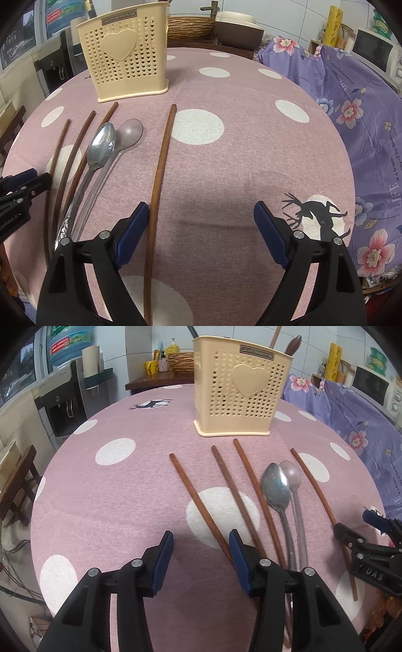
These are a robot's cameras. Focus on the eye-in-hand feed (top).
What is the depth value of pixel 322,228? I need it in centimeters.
11.0

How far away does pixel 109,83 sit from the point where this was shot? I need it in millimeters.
198

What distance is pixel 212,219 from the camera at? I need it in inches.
4.7

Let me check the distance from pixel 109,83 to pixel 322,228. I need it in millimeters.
348

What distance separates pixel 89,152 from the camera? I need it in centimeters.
13.7

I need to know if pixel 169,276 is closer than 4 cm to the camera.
No

